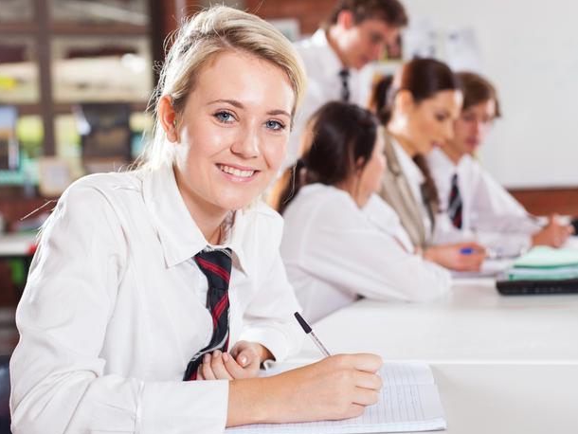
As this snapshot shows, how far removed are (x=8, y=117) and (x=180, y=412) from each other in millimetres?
4761

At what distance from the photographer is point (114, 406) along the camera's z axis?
1015mm

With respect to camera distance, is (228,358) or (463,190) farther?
(463,190)

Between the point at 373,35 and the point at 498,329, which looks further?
the point at 373,35

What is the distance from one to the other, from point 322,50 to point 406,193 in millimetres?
835

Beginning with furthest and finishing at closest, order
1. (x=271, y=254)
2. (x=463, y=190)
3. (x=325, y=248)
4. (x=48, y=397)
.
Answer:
(x=463, y=190) → (x=325, y=248) → (x=271, y=254) → (x=48, y=397)

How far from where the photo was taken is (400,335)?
1646 millimetres

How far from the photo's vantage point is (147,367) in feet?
4.17

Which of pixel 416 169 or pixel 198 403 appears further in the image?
pixel 416 169

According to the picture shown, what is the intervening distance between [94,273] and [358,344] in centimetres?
61

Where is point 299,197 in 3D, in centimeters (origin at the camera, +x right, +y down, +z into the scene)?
(3, -5, 225)

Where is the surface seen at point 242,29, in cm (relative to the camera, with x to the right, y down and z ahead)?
(-7, -30, 133)

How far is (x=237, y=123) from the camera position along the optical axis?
4.23 ft

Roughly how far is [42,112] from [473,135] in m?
2.94

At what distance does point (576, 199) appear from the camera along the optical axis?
197 inches

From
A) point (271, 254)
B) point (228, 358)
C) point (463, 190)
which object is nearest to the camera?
point (228, 358)

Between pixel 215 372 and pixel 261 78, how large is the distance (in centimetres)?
46

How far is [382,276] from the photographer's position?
2.13 metres

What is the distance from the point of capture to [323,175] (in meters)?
2.36

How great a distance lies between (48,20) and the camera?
538 centimetres

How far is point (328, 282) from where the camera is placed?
2.23 meters

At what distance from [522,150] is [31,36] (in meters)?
3.17

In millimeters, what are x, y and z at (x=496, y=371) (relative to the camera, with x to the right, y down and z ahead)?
(324, 243, 1315)
